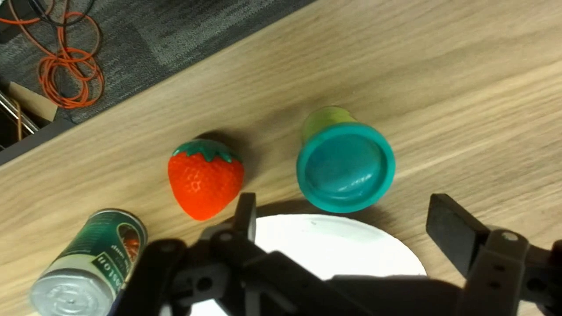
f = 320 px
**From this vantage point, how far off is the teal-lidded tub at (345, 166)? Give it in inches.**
6.7

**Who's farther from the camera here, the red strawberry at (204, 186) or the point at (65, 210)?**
point at (65, 210)

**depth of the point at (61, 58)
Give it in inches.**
47.4

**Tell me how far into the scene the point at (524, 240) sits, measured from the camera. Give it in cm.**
11.4

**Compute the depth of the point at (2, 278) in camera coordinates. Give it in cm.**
26.5

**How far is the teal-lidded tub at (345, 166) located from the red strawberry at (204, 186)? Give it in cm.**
8.0

